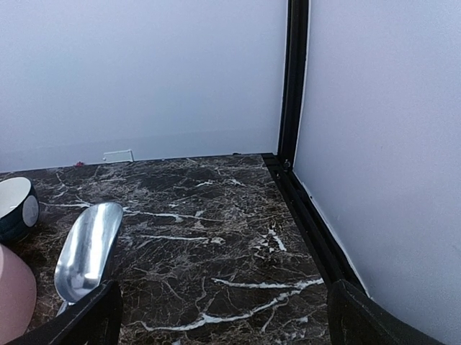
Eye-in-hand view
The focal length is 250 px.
Input: What is the lateral distance, with direction, from the gripper tips to the scoop at pixel <87, 253>? A rough figure will do. Spell it out.
Output: left: one hundred thirty-five millimetres
Input: how far ahead of the gripper tips is the scoop at pixel <87, 253> along its axis
A rough figure will do. Spell it out.
Output: ninety-two millimetres
